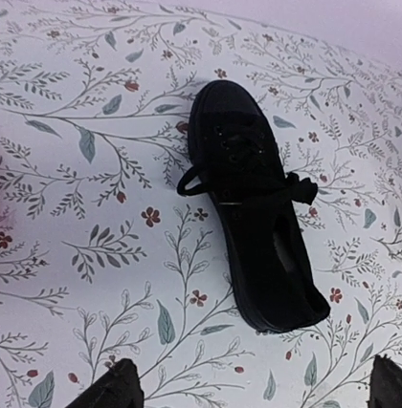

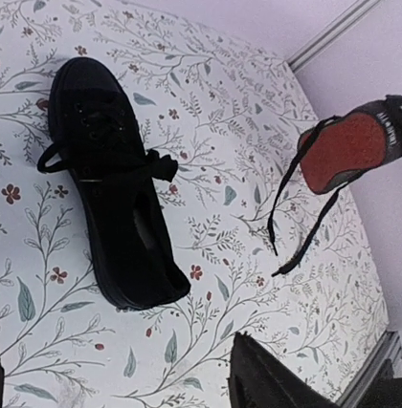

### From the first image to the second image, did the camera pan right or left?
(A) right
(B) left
(A)

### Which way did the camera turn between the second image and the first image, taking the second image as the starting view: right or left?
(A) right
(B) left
(B)

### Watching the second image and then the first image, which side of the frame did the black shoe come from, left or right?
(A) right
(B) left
(B)

